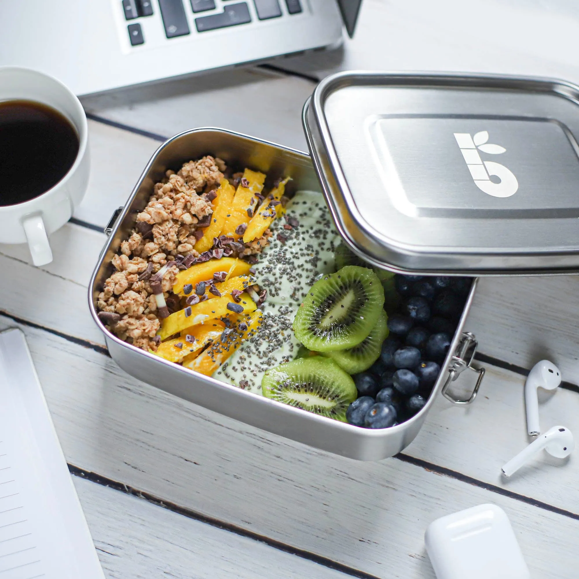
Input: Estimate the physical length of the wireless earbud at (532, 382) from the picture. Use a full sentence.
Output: The maximum extent of the wireless earbud at (532, 382) is roughly 4.1 cm.
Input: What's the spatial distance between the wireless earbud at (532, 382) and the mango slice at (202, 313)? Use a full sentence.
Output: Going straight from the wireless earbud at (532, 382) to the mango slice at (202, 313) covers 17.6 cm.
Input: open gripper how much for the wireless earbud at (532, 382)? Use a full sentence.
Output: The width of the wireless earbud at (532, 382) is 1.5 cm.
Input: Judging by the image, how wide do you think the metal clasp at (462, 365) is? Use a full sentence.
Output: From the image, the width of the metal clasp at (462, 365) is estimated at 1.7 cm.
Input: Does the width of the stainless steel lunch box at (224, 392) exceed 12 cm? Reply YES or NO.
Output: YES.
